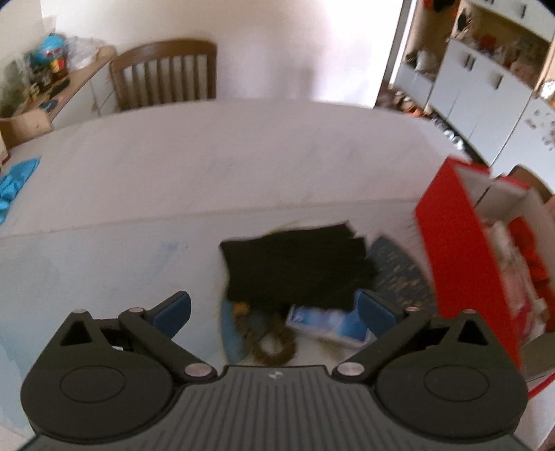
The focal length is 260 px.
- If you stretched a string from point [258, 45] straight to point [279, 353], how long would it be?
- 114.4 centimeters.
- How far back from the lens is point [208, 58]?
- 83.4 centimeters.
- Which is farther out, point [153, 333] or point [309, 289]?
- Point [309, 289].
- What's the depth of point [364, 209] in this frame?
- 33.6 centimeters.
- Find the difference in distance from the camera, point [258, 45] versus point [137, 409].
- 86.7 centimeters.
